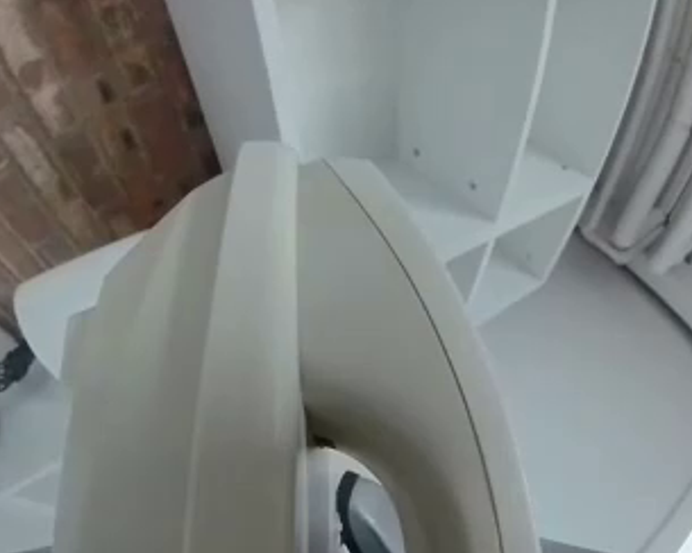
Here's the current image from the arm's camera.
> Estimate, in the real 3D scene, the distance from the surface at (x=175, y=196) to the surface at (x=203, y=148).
8.8cm.
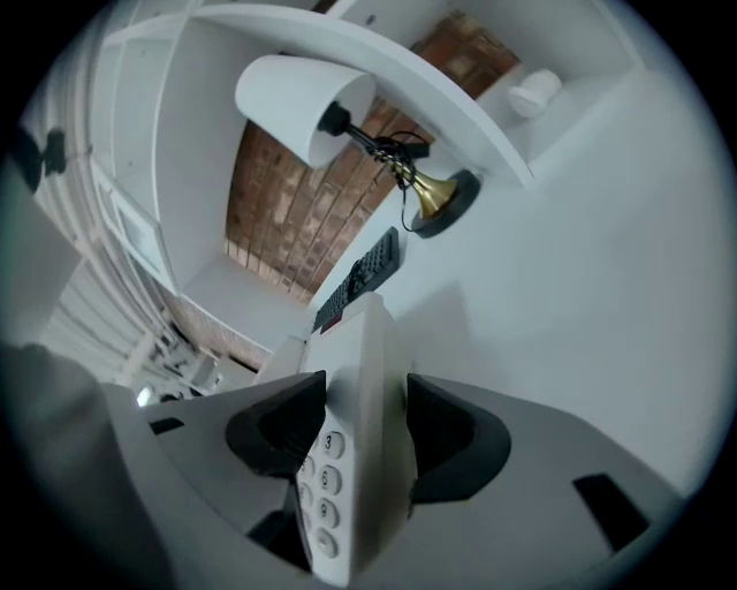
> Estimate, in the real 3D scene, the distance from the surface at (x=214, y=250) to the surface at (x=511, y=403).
82.2cm.
